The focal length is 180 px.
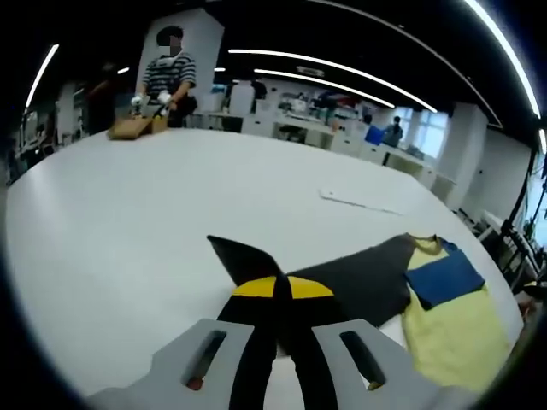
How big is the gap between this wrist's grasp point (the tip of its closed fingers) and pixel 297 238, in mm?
173

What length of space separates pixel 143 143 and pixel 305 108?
5.65 m

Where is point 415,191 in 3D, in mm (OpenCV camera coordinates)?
(647, -46, 698)

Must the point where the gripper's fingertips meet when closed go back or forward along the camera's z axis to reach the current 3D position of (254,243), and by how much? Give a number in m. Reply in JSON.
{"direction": "forward", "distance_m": 0.143}

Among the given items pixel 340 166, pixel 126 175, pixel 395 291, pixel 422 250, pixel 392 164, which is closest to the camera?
pixel 395 291

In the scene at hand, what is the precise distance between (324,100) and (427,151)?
360.0cm

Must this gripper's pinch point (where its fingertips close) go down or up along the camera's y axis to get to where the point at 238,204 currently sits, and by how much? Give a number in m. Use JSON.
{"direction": "up", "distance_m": 0.044}

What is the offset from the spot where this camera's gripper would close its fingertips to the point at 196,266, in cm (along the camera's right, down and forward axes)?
(-10.8, 3.5, 8.2)

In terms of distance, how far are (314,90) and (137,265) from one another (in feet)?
20.67

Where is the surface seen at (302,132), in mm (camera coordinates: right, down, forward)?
(575, -1889, 4732)

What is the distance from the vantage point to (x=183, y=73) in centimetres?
90.3

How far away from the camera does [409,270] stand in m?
0.24

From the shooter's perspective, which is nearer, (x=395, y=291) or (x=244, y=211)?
(x=395, y=291)

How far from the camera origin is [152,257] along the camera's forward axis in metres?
0.20

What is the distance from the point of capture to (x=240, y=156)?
620 mm

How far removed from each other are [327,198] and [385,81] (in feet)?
18.31

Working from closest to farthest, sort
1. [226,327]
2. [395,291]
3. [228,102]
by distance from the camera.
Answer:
[226,327] → [395,291] → [228,102]

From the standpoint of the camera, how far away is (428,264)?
10.29 inches

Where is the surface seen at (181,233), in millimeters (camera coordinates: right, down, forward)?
(-156, 50, 250)

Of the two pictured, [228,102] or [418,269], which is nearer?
[418,269]

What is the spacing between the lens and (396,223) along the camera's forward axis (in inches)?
15.70

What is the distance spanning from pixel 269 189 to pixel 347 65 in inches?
205.10

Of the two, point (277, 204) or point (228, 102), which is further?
point (228, 102)

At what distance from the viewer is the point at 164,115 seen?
0.86m

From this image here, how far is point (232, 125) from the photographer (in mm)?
2459

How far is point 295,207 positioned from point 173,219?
0.24 metres

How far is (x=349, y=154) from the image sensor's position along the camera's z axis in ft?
7.47
